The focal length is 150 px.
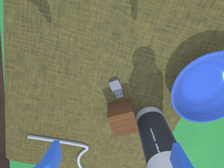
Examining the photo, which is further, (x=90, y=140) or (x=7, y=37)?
(x=90, y=140)

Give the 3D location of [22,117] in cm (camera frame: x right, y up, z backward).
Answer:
(-17.5, -6.5, -29.2)

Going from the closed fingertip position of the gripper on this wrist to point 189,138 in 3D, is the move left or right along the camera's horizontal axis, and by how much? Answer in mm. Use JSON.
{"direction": "right", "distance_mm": 163}

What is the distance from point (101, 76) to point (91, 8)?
104 mm

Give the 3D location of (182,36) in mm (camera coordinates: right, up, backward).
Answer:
(108, 72, -229)

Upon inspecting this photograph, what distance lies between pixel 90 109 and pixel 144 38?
0.160m

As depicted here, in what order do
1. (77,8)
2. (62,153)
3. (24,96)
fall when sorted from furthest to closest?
(62,153) → (24,96) → (77,8)

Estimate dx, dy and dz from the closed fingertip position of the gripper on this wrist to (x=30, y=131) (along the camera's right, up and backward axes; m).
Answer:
(-0.171, -0.039, -0.173)

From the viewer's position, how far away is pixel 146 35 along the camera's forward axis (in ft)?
0.748

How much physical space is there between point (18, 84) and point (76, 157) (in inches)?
7.94

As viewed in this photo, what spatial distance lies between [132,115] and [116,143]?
4.60 inches

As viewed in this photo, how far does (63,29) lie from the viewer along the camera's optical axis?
8.80 inches

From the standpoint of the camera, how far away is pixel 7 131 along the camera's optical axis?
0.307 m

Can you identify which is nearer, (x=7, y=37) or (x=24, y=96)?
(x=7, y=37)

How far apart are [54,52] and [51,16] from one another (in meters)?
0.052

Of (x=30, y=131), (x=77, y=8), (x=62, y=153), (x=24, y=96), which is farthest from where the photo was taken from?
(x=62, y=153)

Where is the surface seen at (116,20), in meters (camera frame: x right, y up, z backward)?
(0.006, 0.093, -0.219)

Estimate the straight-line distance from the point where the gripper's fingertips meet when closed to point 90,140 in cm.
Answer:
20.1

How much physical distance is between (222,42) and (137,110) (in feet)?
0.577

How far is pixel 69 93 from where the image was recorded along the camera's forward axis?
0.887 ft

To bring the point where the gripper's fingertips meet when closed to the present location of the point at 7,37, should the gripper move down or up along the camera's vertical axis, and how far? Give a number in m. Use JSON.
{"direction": "up", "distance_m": 0.130}

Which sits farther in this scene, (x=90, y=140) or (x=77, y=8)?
(x=90, y=140)

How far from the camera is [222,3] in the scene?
0.690ft

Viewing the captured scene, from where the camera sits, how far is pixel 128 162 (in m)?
0.350

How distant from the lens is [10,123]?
29.9 centimetres

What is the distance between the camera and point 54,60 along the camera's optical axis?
0.244 m

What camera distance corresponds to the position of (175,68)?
0.252m
